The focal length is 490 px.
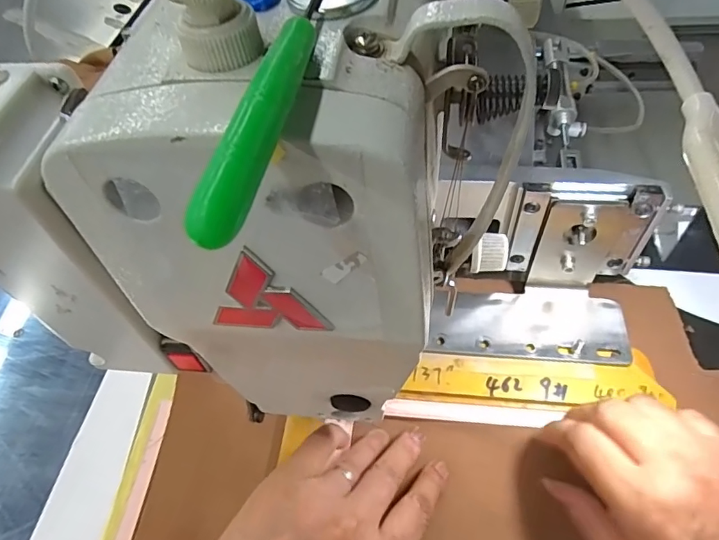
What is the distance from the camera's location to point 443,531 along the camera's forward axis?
0.28 m

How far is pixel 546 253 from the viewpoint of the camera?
12.89 inches

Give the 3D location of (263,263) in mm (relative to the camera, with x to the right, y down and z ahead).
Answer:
(-26, -2, 133)

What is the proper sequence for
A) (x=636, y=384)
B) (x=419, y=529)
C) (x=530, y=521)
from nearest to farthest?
(x=419, y=529) < (x=530, y=521) < (x=636, y=384)

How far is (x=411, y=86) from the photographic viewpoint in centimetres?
12.0

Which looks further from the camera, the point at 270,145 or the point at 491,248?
the point at 491,248

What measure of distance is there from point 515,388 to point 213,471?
0.20 metres

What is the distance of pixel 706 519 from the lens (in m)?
0.21

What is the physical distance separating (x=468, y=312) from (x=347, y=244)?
0.814 ft

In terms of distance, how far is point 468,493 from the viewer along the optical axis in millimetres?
294

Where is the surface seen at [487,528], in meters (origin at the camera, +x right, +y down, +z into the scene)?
(0.074, 0.150, 0.282)

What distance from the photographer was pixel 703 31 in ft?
1.99

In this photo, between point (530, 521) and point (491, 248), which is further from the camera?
point (530, 521)

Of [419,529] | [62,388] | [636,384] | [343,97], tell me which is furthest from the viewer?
[62,388]

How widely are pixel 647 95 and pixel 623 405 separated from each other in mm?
333

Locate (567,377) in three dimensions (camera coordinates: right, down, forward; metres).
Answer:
(0.137, 0.071, 0.321)

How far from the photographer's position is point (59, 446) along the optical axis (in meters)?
0.33

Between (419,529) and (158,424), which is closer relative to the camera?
(419,529)

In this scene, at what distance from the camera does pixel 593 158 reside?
0.46m

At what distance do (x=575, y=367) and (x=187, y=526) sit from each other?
10.51 inches

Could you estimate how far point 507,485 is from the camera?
0.29m

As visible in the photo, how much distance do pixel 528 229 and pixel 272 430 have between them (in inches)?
8.53

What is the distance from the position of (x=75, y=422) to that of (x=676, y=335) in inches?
16.74
